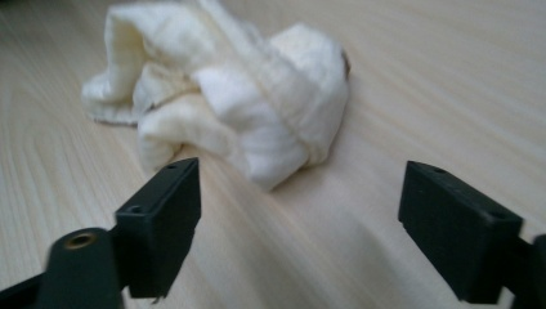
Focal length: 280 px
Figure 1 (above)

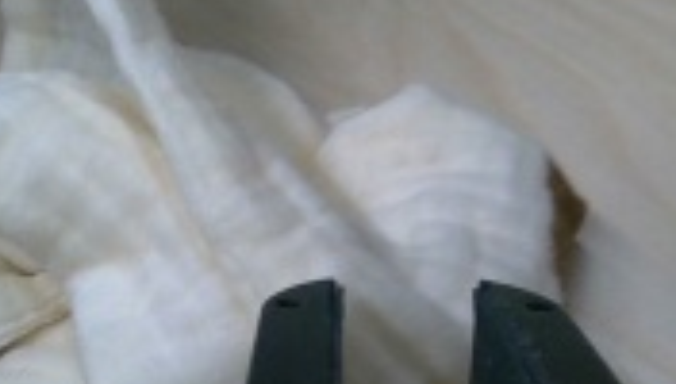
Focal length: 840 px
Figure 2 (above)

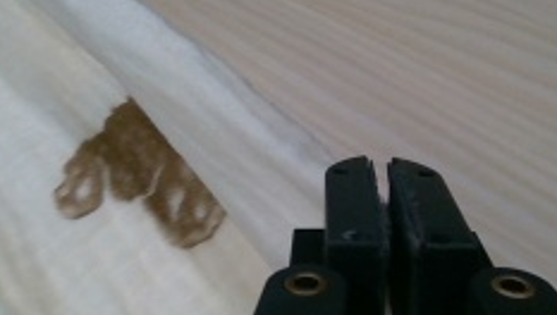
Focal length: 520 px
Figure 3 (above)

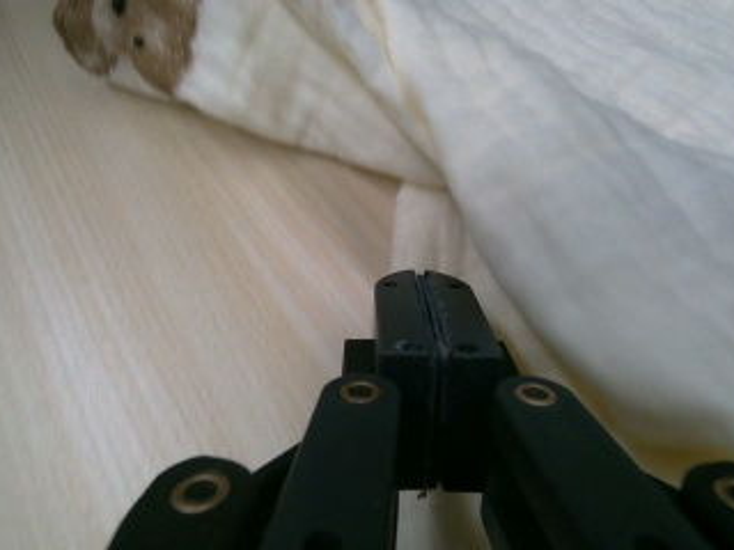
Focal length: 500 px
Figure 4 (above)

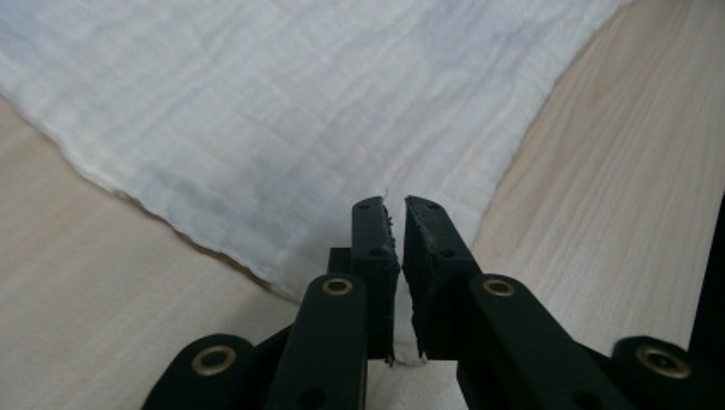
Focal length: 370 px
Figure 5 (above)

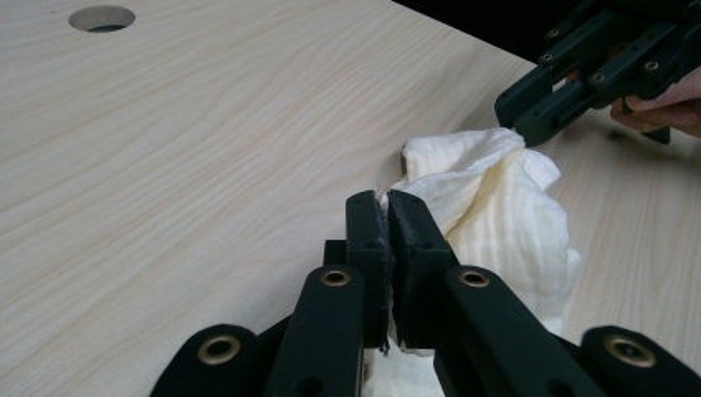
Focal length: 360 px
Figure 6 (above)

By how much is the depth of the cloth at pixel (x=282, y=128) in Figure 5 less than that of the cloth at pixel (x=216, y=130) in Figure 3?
0.044 meters
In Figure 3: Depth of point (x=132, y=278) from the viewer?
roughly 0.163 meters
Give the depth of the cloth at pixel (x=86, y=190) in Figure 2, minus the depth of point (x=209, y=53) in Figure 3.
-0.101 meters
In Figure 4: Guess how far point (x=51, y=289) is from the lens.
roughly 0.123 meters
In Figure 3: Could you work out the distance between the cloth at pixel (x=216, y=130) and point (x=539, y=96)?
roughly 0.121 meters
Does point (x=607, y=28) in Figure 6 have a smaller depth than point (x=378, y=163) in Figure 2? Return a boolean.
false
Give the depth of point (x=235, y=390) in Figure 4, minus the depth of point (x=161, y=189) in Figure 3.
-0.071 meters
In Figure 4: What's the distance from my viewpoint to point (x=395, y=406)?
roughly 0.066 meters
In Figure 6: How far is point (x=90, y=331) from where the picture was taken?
roughly 0.152 meters
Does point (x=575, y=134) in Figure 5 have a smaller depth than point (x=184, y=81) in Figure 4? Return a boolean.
false
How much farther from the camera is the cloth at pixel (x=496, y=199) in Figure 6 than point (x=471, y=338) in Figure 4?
0.096 meters
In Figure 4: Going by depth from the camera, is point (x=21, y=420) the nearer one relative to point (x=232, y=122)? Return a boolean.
true
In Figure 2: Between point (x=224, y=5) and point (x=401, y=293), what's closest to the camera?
point (x=401, y=293)
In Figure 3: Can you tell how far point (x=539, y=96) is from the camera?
roughly 0.188 meters
